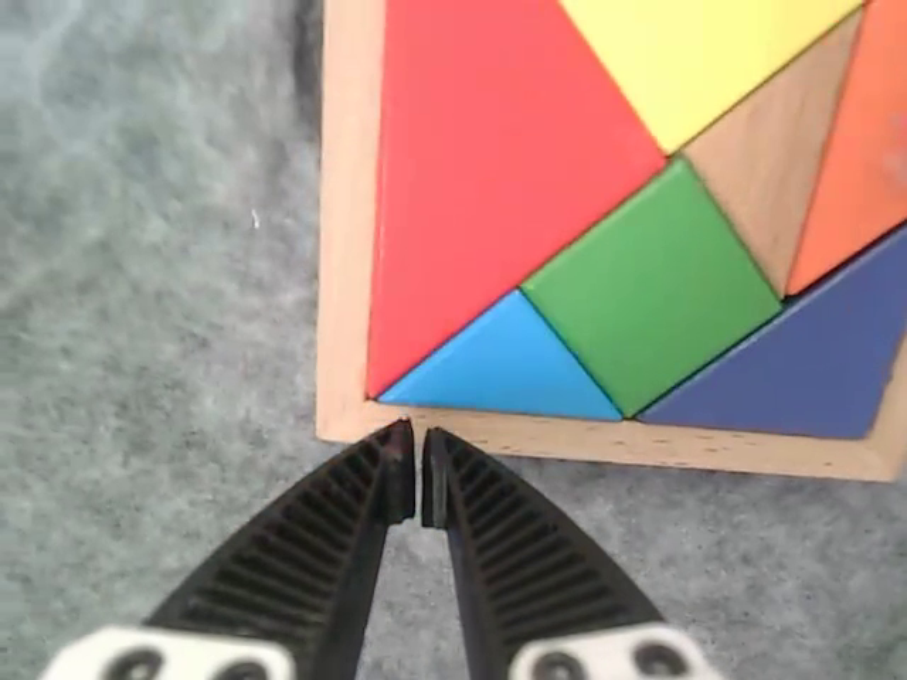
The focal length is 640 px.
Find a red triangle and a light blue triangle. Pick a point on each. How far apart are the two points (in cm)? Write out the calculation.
Red triangle: pixel (515, 142), depth ≈ 12.5 cm
Light blue triangle: pixel (508, 364), depth ≈ 13.8 cm
Gap across the image ≈ 4.4 cm
Depth gap = 13.8 - 12.5 = 1.3 cm
Distance = √(gap across the image² + depth gap²) = √(4.4² + 1.3²) = 4.6 cm
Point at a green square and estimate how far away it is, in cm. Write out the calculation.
Location: (659, 289)
Edge pixels: (572, 351), (732, 231)
Span in pixels = √((732 - 572)² + (351 - 231)²) = 200 px
True span ≈ 4.0 cm
Depth = focal length · true span / span in pixels = 640 · 4.0 / 200 = 12.8 cm
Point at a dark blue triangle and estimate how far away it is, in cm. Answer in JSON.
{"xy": [811, 374], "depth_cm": 14.1}
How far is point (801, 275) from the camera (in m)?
0.133
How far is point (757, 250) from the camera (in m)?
0.132
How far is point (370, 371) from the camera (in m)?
0.139
